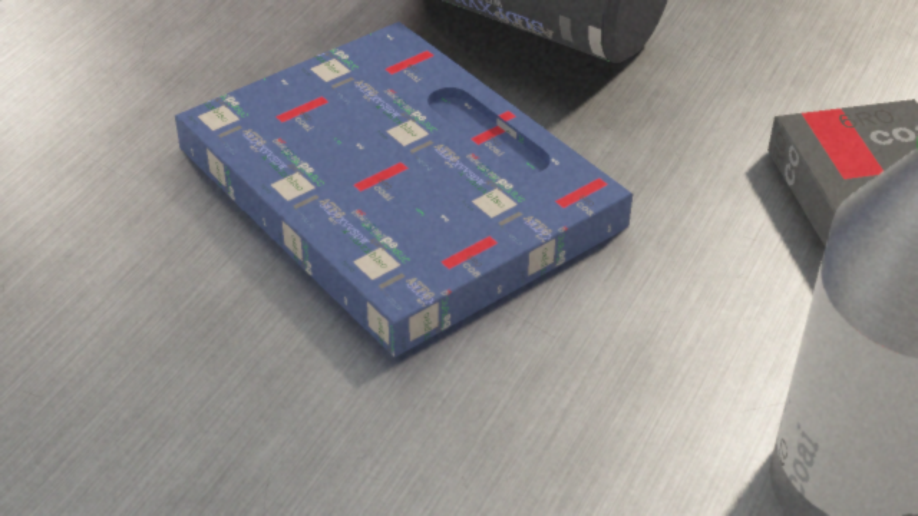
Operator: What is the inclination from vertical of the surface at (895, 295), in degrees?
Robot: 30 deg
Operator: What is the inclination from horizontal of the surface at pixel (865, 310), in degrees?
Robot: 90 deg
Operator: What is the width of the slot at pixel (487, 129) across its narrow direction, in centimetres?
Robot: 2 centimeters
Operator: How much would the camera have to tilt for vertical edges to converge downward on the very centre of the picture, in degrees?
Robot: 47 deg
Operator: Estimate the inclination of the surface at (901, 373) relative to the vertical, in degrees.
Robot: 0 deg
